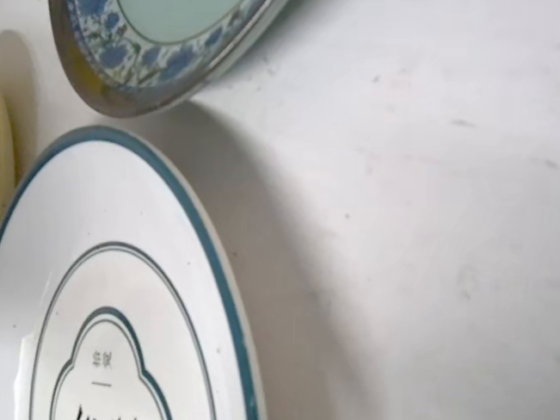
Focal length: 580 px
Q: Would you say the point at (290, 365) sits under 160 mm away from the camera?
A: Yep.
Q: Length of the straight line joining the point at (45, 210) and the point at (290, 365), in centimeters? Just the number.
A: 11.3
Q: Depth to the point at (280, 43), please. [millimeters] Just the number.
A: 137
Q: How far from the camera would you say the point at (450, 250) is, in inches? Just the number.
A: 4.0
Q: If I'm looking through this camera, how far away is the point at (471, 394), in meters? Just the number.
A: 0.096
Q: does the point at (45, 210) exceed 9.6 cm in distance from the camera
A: Yep.
